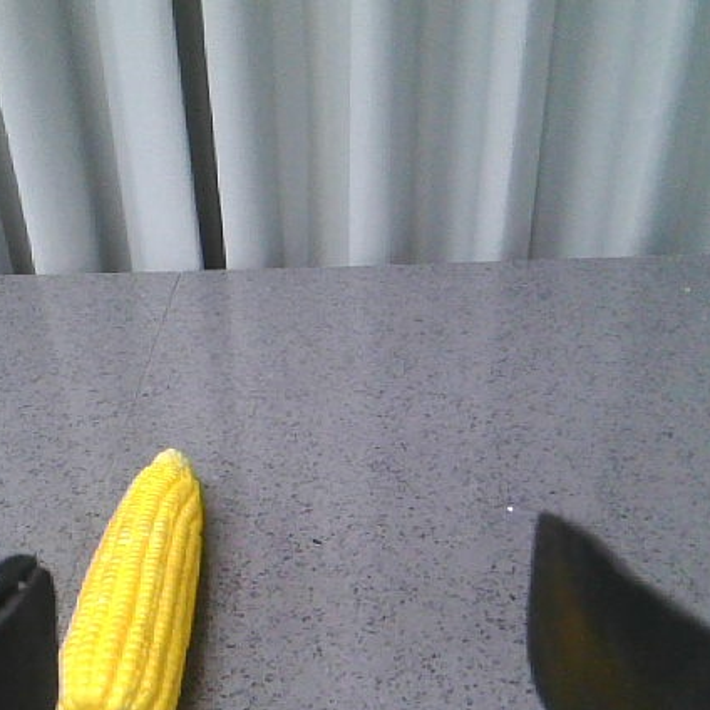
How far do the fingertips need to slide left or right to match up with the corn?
For the corn: 2.5 inches to the left.

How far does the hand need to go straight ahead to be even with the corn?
7.2 inches along the approach axis.

